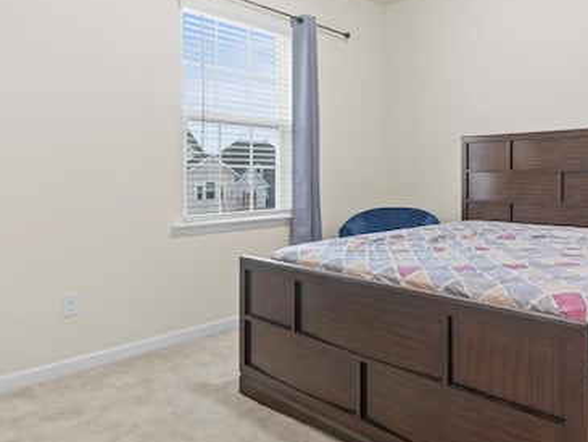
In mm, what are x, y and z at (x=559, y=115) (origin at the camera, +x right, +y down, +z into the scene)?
(1918, -757, 3055)

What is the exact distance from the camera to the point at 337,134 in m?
3.94

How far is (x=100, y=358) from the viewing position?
113 inches

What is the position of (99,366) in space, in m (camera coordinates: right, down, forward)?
(-1.02, 0.78, 2.85)

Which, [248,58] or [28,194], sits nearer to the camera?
[28,194]

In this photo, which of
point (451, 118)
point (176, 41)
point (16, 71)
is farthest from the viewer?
point (451, 118)

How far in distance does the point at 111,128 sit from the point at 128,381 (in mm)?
1357

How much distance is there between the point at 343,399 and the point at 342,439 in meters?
0.15

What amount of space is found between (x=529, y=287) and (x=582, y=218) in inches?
77.5

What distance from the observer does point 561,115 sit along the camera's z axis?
3.05 meters

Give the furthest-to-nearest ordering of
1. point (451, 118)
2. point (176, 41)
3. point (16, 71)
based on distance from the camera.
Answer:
point (451, 118), point (176, 41), point (16, 71)

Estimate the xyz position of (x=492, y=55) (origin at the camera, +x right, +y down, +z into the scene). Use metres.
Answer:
(1.58, -1.32, 3.43)

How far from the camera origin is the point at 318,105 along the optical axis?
12.0ft

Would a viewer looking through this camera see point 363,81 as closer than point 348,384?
No

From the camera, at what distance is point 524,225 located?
3.11m

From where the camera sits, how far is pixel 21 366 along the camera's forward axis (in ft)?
8.71

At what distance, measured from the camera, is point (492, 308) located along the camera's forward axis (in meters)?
1.36

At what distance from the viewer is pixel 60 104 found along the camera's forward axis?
264 cm

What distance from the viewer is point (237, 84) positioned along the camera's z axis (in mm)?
3343

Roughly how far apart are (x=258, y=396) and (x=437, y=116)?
8.96 feet

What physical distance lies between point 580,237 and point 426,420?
1.55 meters

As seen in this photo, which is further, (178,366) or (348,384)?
(178,366)

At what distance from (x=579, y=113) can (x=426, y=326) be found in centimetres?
236
